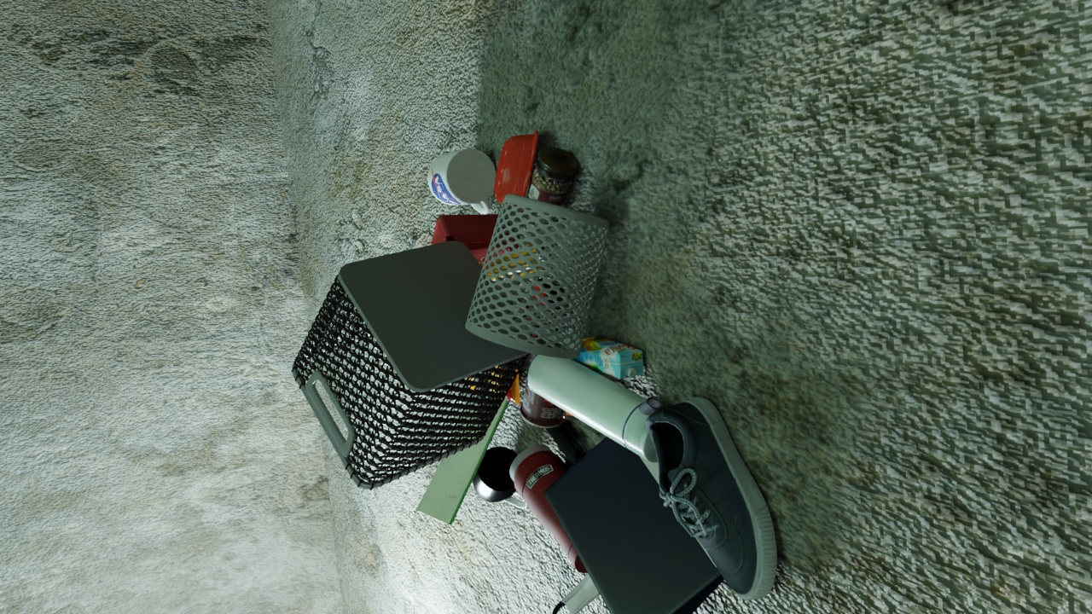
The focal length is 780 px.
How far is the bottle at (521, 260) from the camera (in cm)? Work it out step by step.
Opposite edges: (483, 266), (552, 265)
Actual span ~ 10.8 cm
Span in pixels = sqrt((552 - 483)**2 + (266 - 265)**2) = 69 px
Distance = focal length * actual span / span in pixels = 780 * 10.8 / 69 = 122.1 cm
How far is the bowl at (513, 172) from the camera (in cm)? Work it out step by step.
Opposite edges: (515, 135), (500, 204)
Actual span ~ 10.3 cm
Span in pixels = sqrt((515 - 500)**2 + (204 - 135)**2) = 71 px
Distance = focal length * actual span / span in pixels = 780 * 10.3 / 71 = 113.2 cm
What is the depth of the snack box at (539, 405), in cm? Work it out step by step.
Opposite edges: (526, 360), (559, 425)
Actual span ~ 11.0 cm
Span in pixels = sqrt((559 - 526)**2 + (425 - 360)**2) = 73 px
Distance = focal length * actual span / span in pixels = 780 * 11.0 / 73 = 117.5 cm
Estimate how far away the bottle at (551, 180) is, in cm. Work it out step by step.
Opposite edges: (561, 148), (548, 203)
Actual span ~ 8.0 cm
Span in pixels = sqrt((561 - 548)**2 + (203 - 148)**2) = 57 px
Distance = focal length * actual span / span in pixels = 780 * 8.0 / 57 = 109.5 cm
